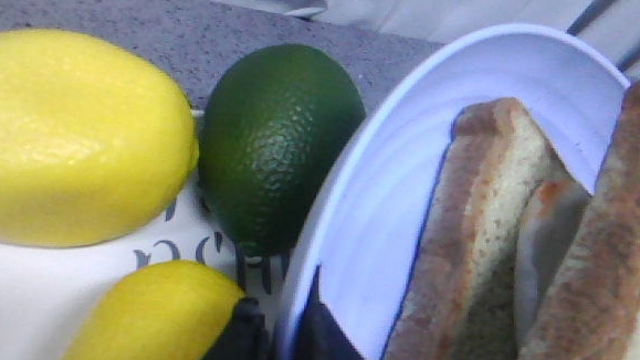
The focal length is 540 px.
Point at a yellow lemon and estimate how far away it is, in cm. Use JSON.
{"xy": [63, 135], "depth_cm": 14.7}
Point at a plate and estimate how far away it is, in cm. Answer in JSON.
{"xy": [366, 218], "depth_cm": 16.5}
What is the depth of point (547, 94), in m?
0.200
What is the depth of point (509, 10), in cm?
41.6
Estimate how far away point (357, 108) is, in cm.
21.5
